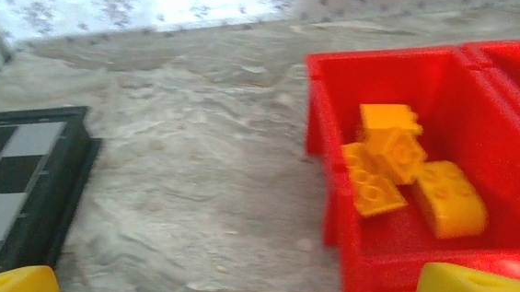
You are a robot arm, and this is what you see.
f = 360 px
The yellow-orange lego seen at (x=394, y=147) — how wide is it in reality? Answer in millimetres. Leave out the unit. 42
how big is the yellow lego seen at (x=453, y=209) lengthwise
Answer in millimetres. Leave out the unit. 57
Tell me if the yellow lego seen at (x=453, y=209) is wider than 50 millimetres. No
